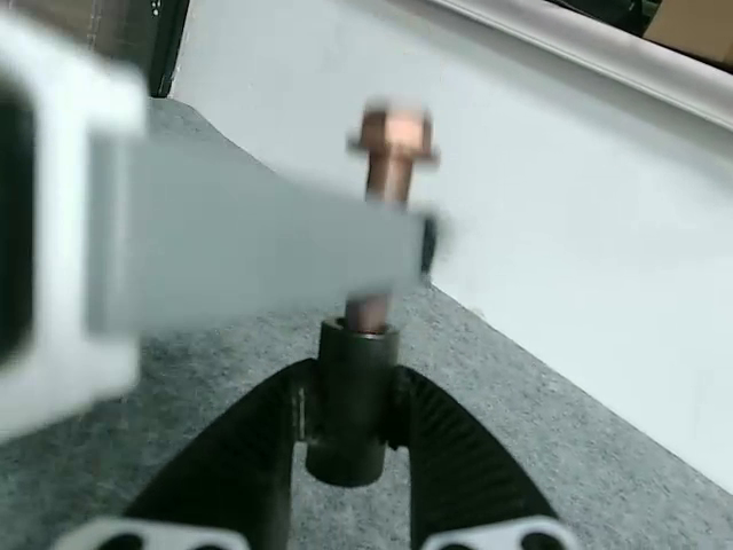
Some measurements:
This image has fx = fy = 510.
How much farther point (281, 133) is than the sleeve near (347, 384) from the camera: 48.7cm.
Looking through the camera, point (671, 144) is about 39.7cm away.
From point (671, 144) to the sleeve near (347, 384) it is 38.1cm.
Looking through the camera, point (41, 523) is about 20.0cm away.
